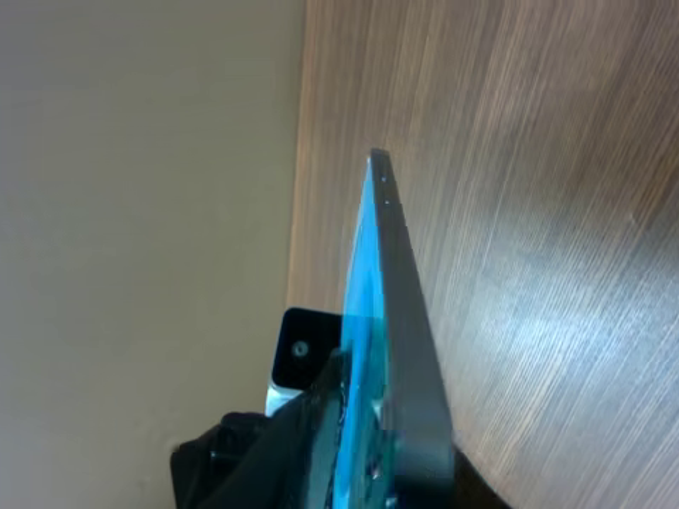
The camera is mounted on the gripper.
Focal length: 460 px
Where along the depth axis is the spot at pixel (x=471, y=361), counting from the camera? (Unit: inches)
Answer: Approximately 18.6 inches
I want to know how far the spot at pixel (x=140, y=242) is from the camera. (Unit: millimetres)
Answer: Approximately 495 millimetres
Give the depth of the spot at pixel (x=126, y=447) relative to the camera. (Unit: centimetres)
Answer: Approximately 62.5 centimetres
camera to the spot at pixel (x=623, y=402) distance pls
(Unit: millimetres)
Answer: Approximately 363 millimetres
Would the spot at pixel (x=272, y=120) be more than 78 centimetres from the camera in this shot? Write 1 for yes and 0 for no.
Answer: 0
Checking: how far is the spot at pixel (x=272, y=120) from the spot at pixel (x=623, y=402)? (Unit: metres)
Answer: Approximately 0.449 metres
